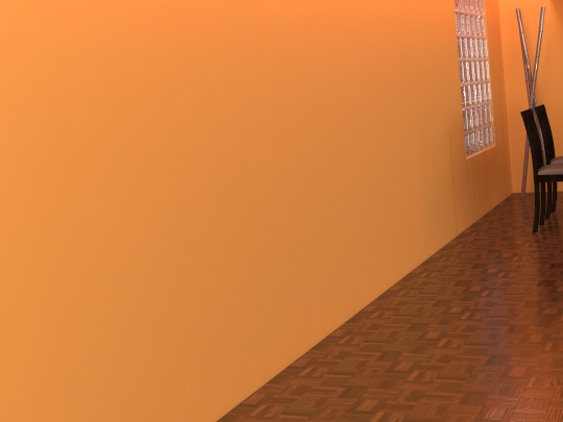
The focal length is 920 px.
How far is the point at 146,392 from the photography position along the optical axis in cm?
273

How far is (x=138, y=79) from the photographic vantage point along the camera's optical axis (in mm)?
2721

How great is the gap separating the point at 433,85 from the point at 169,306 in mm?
3381

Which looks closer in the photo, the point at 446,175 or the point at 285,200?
the point at 285,200

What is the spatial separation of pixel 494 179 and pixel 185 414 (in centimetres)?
498

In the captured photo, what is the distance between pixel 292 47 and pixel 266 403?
1.44 meters

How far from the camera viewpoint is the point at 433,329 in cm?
396

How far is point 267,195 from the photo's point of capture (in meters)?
3.51

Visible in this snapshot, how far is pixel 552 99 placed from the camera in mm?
7829

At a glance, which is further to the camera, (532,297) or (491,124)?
(491,124)

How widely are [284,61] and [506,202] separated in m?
4.29

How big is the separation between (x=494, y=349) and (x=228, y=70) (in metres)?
1.48

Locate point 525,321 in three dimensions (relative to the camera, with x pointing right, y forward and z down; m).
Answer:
(1.04, 3.95, 0.47)

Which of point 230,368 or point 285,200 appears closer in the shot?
point 230,368

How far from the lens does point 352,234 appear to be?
4353 mm

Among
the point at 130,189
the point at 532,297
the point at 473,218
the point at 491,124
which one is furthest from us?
the point at 491,124

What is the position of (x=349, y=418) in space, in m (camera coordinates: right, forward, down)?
(0.22, 3.01, 0.66)

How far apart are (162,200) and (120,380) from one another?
21.8 inches

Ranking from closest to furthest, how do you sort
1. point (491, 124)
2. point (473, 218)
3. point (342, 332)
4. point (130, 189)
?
point (130, 189) < point (342, 332) < point (473, 218) < point (491, 124)

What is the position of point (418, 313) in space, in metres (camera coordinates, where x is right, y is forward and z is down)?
(0.63, 4.26, 0.46)

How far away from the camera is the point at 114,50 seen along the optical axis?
2.61 meters

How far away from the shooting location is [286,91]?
370 centimetres

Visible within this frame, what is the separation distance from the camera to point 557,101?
7819mm
